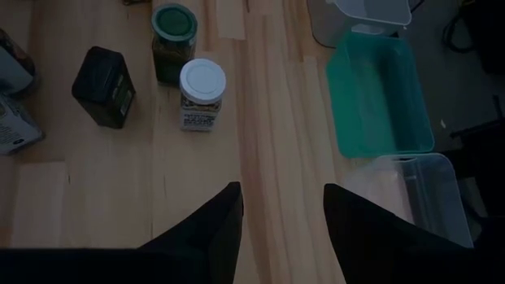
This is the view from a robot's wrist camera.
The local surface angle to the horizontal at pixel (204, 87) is 5 deg.
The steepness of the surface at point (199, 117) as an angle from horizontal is 89 deg.
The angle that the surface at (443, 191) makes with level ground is 90 deg.
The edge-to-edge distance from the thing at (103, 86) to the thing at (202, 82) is 5.7 cm.
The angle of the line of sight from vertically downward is 22 deg.
